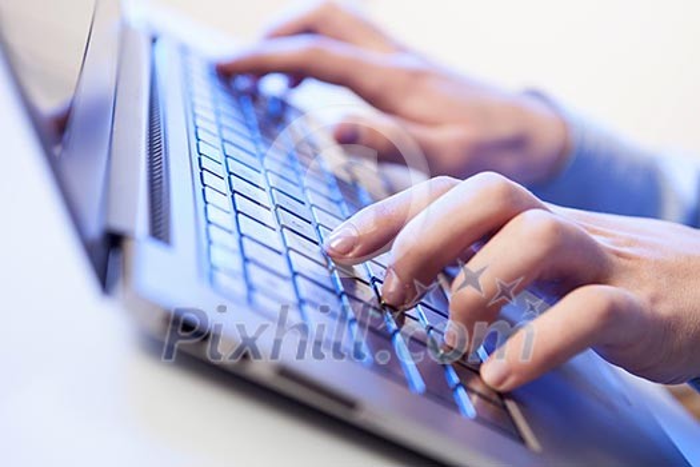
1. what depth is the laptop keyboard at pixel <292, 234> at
41.8cm
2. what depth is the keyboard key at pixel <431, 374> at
37.3cm
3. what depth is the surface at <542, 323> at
38.2cm
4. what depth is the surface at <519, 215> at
39.0cm
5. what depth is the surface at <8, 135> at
52.3cm
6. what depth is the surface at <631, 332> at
39.3cm
